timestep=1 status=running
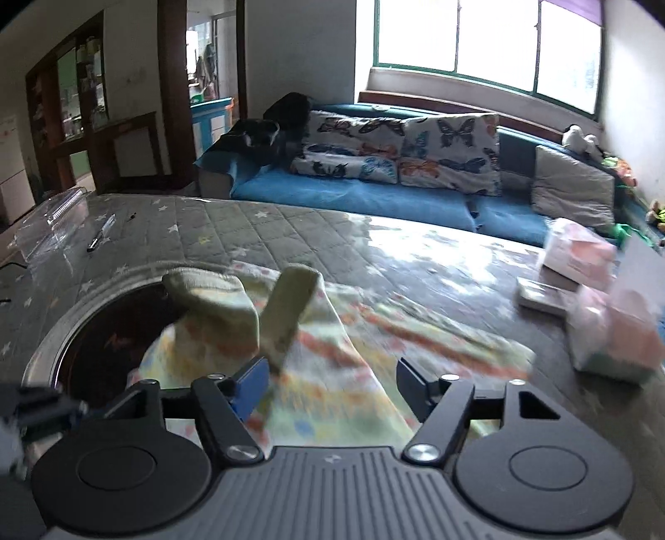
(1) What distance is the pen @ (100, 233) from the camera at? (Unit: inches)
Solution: 17.5 in
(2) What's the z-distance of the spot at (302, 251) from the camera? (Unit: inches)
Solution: 15.6 in
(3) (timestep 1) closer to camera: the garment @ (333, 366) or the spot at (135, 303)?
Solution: the garment @ (333, 366)
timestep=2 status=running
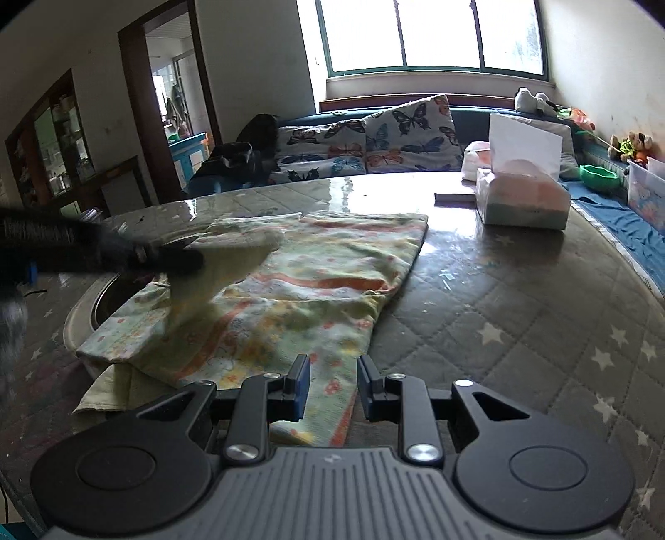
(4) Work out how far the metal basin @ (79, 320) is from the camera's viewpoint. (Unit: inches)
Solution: 13.0 in
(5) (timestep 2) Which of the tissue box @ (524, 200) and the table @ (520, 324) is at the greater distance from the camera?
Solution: the tissue box
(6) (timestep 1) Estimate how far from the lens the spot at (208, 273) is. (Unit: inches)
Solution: 12.4 in
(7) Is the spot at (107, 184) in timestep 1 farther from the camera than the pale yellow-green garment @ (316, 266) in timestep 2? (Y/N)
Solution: Y
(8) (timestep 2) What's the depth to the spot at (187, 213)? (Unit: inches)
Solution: 23.6 in
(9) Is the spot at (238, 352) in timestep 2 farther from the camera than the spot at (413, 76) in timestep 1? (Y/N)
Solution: N
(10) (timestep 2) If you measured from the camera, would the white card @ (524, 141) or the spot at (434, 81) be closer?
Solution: the white card @ (524, 141)
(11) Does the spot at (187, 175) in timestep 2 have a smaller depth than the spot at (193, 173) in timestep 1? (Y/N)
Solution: N
